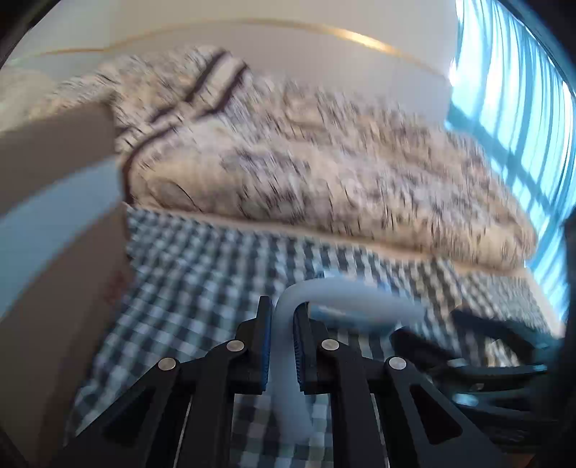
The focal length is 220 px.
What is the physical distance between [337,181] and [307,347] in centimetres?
23.0

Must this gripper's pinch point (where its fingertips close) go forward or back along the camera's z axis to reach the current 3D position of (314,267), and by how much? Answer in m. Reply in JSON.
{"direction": "forward", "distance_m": 0.088}

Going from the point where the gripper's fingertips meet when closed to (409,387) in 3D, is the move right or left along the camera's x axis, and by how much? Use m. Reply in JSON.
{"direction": "right", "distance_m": 0.042}

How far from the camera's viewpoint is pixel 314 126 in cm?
46.9

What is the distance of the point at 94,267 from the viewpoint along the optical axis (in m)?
0.10

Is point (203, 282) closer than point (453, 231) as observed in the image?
Yes

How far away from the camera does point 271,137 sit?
1.413ft

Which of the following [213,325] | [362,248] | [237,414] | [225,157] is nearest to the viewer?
[237,414]

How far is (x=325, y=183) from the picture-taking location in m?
0.26

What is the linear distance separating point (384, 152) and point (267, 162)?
352 mm

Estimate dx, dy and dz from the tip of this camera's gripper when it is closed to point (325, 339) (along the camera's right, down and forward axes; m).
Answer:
(0.019, 0.004, -0.046)

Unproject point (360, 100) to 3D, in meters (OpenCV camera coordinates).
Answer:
(0.238, -0.430, 0.514)

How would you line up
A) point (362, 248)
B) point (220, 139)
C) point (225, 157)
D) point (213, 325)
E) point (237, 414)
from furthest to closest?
point (220, 139)
point (225, 157)
point (362, 248)
point (213, 325)
point (237, 414)

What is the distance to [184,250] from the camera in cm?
21.5

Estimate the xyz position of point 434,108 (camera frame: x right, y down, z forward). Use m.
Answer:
(0.776, -0.695, 0.739)

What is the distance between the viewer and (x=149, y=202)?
278 mm

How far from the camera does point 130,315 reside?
0.14m

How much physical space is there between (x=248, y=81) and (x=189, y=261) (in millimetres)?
631

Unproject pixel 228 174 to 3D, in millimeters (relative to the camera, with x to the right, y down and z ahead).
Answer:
(-62, -89, 259)

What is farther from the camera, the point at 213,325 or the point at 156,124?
the point at 156,124

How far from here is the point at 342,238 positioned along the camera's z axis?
0.27 metres

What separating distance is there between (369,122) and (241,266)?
0.52 meters

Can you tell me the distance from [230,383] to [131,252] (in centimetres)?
19.8

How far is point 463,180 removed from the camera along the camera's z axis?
0.35 metres

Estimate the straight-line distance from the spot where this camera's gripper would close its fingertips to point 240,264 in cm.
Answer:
8.9

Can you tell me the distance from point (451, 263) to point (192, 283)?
11.74 inches

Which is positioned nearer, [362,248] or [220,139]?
[362,248]
